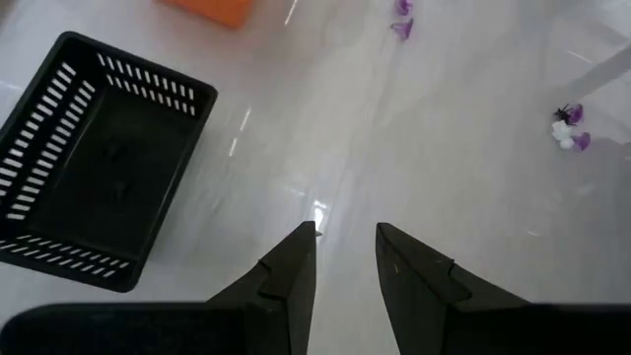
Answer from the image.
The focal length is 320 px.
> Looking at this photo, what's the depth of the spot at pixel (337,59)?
~33.5 centimeters.
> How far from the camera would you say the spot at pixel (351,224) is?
~30.5 centimeters.
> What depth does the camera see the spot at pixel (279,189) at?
~29.5 centimeters.
